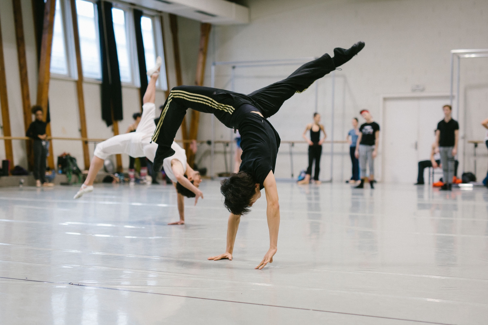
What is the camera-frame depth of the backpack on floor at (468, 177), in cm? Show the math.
Opposite edges: (461, 177), (476, 177)
True size parallel to the image plane ≈ 34.3 cm
Apparent size = 476 - 461 = 15 px
Focal length ≈ 450 px
Distance from the camera = focal length · true size / apparent size = 450 · 34.3 / 15 = 1029.0 cm
